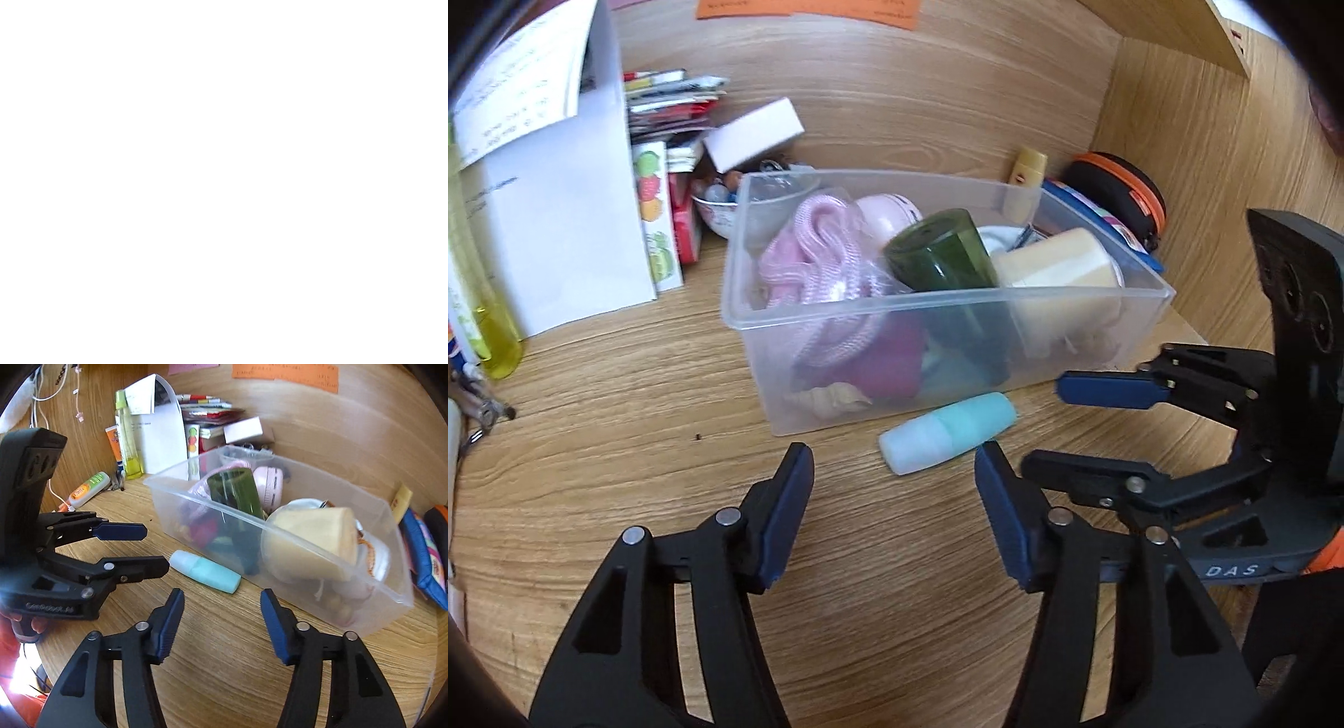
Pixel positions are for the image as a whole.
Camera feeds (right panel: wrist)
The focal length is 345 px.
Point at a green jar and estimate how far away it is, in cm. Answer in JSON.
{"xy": [941, 252], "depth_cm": 13.1}
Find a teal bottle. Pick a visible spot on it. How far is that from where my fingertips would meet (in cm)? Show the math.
Where the fingertips would meet: at (895, 450), depth ≈ 13.1 cm
Teal bottle: at (948, 432), depth ≈ 15.0 cm
Ahead = object depth - fingertip depth = 15.0 - 13.1 = 1.9 cm
Right of the fingertips ≈ 2.4 cm
Down from the fingertips ≈ -0.3 cm
Straight-line distance = √(ahead² + right² + down²) = √(1.9² + 2.4² + (-0.3)²) = 3.1 cm
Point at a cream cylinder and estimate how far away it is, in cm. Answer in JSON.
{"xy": [1059, 269], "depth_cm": 15.8}
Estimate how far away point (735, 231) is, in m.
0.130
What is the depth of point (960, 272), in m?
0.136
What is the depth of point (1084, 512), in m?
0.141
